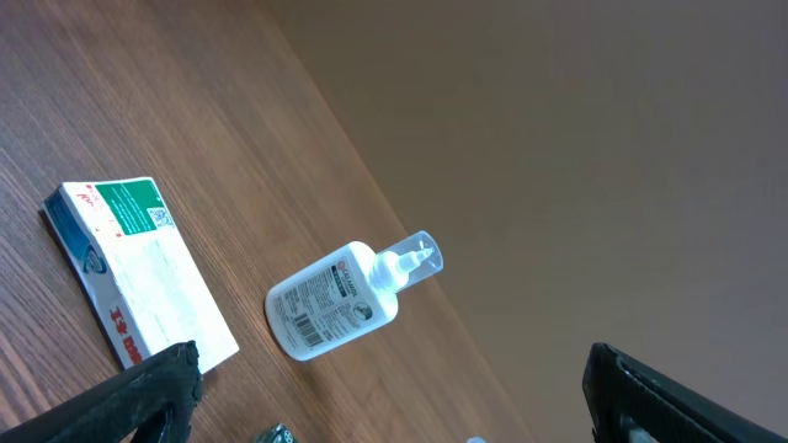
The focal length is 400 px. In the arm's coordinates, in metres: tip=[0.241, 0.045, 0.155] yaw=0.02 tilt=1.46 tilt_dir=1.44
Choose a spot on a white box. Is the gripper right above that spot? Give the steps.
White box: at (156, 311)
Spot straight below the gripper: below the picture
Error right in the picture: about -0.007 m
Error up in the picture: about 0.081 m
Picture right, in the arm's axes = (cos(yaw), sin(yaw)) = (cos(0.02), sin(0.02)) = (1.000, 0.020)
Picture up, in the arm's axes = (-sin(yaw), cos(yaw)) = (-0.020, 1.000)
Move = error right * picture right + error up * picture up = -0.007 * (1.000, 0.020) + 0.081 * (-0.020, 1.000) = (-0.009, 0.081) m
New position = tip + move = (0.241, 0.045) + (-0.009, 0.081) = (0.232, 0.126) m
Distance to move = sqrt((-0.009)^2 + 0.081^2) = 0.081 m
Lined up (within 0.02 m)? 0.081 >= 0.02, so no
